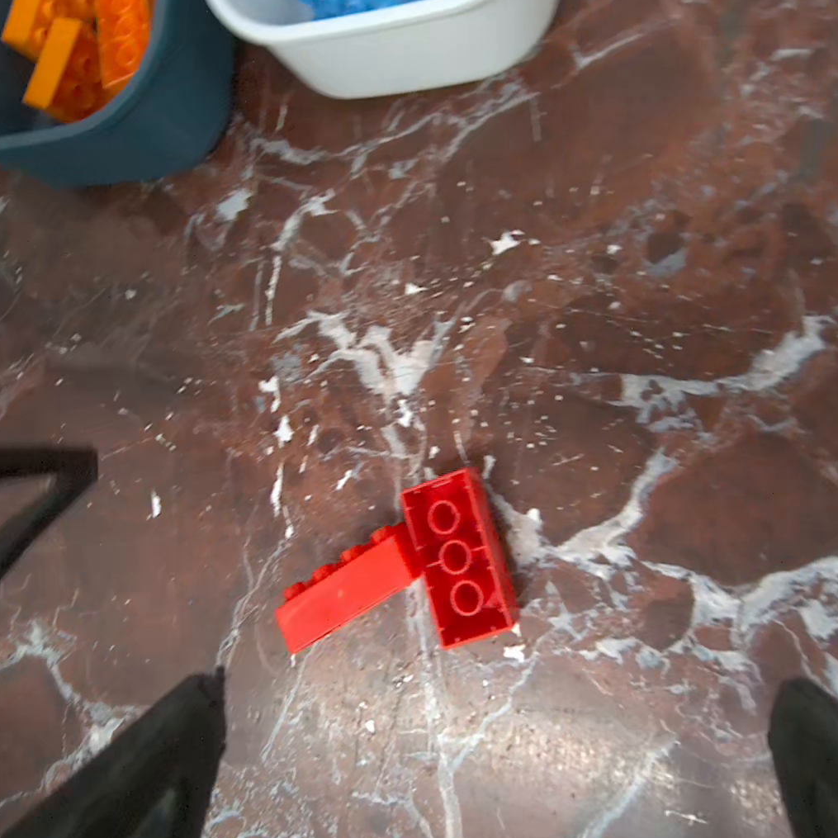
- With a barrier placed midway between the orange brick at (x=66, y=82) and the red lego at (x=456, y=543), which side of it in the image, left or right, would the arm reach to grab the orange brick at (x=66, y=82)?
A) left B) right
- A)
- If the orange brick at (x=66, y=82) and the red lego at (x=456, y=543) got mixed up and traded places, where would the red lego at (x=456, y=543) sit relative to the orange brick at (x=66, y=82) afterward, right or left?
A) right B) left
- B)
